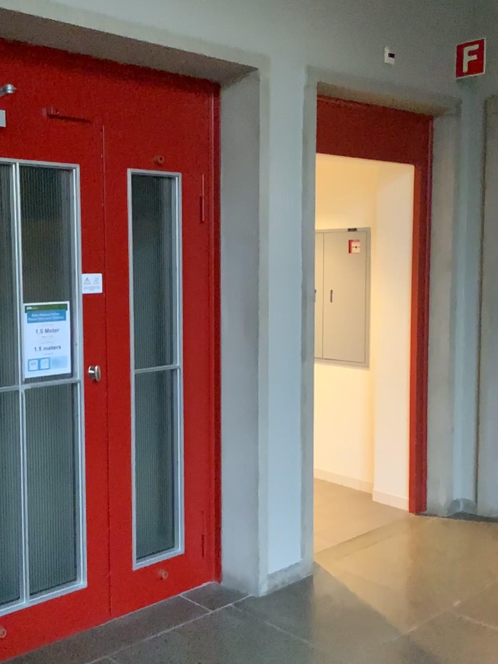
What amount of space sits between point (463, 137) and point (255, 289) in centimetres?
179

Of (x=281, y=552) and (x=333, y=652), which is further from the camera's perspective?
(x=281, y=552)

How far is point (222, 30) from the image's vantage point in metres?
3.32

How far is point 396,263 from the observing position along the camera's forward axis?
4855mm

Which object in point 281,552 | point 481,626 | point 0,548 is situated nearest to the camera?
point 0,548

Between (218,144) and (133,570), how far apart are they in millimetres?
1961

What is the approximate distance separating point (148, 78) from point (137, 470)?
1725mm

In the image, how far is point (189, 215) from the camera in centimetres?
359

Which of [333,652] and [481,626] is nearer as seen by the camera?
[333,652]

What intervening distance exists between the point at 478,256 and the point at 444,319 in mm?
418

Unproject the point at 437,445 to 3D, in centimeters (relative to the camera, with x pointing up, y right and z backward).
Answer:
(-67, 112, -479)

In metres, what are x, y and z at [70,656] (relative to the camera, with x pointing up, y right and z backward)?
(-1.26, -0.70, -3.08)

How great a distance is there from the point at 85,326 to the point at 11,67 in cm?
105

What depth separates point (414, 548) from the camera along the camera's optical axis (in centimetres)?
424

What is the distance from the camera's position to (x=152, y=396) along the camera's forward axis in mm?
3579

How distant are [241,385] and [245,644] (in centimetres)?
113

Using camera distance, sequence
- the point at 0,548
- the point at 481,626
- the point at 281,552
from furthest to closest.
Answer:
the point at 281,552 → the point at 481,626 → the point at 0,548

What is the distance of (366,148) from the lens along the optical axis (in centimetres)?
429

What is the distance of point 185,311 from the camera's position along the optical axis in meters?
3.64

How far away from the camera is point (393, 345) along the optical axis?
4.94 m

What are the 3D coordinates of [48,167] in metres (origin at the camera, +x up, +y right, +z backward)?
(0.65, -0.79, -3.06)

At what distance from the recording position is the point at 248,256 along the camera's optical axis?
3648 mm
